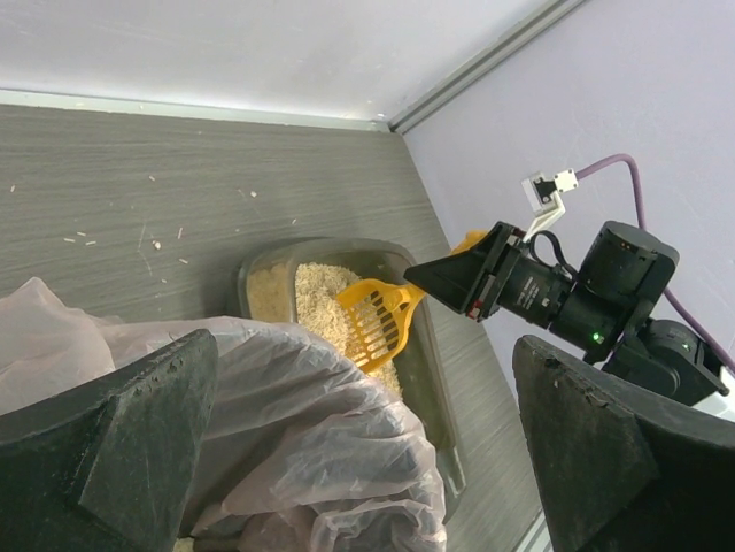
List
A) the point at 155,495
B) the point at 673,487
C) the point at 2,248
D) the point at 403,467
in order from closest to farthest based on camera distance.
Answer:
1. the point at 673,487
2. the point at 155,495
3. the point at 403,467
4. the point at 2,248

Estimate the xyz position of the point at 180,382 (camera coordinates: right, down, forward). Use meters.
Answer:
(-0.045, 0.026, 0.121)

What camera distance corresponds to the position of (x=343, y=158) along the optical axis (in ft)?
2.59

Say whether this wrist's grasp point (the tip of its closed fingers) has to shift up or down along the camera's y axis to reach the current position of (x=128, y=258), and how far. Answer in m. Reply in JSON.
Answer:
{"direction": "up", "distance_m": 0.036}

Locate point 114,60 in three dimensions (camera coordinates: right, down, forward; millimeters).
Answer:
(-257, -218, 503)

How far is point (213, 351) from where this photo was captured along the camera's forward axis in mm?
146

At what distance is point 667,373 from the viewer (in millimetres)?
410

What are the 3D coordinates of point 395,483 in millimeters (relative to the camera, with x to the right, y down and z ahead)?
(16, 120, 286)

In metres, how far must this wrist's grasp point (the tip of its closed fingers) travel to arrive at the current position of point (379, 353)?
0.42

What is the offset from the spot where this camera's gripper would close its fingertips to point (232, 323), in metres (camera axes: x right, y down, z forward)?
(-0.064, 0.004, 0.091)

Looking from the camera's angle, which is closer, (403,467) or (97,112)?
(403,467)

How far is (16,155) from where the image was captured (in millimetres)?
450

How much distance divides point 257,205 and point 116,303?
0.22 meters

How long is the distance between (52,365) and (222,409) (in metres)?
0.12

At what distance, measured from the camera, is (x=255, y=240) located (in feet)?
1.98

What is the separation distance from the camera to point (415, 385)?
0.66 metres

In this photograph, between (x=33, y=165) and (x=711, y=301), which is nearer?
(x=33, y=165)

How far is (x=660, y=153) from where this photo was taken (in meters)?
0.71

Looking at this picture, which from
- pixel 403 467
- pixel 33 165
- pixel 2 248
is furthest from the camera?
pixel 33 165

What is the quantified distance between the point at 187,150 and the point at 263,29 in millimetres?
162

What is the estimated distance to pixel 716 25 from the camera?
0.65m

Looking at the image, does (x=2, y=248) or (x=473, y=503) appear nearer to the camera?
(x=2, y=248)

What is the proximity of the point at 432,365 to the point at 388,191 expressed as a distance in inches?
12.89

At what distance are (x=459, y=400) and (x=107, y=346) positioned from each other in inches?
25.52

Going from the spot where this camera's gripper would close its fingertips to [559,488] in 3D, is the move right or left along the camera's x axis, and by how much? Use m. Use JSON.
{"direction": "right", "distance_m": 0.045}

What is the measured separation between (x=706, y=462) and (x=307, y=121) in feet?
2.48

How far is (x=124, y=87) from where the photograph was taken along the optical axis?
54.4cm
